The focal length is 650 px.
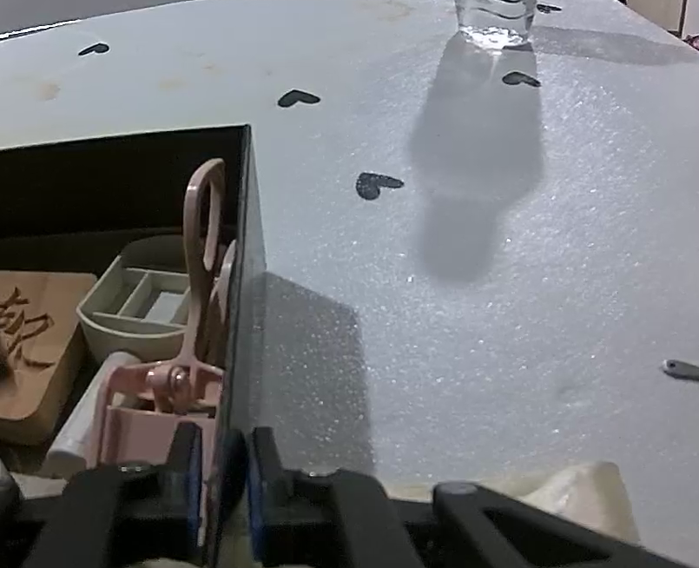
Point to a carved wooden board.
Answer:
[10, 327]

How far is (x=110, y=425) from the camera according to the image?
172 mm

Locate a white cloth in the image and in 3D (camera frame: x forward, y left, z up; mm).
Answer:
(579, 482), at (181, -71, -59)

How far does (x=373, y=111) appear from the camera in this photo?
1.251 ft

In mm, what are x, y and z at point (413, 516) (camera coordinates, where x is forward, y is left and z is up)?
(86, -10, -32)

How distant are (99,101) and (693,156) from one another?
1.273ft

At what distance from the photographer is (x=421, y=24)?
505mm

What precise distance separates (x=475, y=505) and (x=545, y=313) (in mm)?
178

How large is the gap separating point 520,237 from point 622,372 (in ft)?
0.277

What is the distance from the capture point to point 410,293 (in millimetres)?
257

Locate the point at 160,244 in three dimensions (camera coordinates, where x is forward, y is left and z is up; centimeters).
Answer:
(24.3, 7.3, 1.5)

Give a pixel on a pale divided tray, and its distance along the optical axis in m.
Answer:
(142, 306), 0.228 m

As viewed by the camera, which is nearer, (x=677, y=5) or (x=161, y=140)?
(x=161, y=140)

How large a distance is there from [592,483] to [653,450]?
3.5 cm

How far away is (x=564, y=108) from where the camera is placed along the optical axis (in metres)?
0.387

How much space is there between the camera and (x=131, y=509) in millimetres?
83

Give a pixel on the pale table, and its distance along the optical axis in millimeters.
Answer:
(476, 287), 260 millimeters

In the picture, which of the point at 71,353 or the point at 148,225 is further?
the point at 148,225

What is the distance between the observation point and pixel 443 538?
3.18 inches

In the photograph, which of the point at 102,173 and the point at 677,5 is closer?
the point at 102,173

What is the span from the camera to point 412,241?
0.927 feet
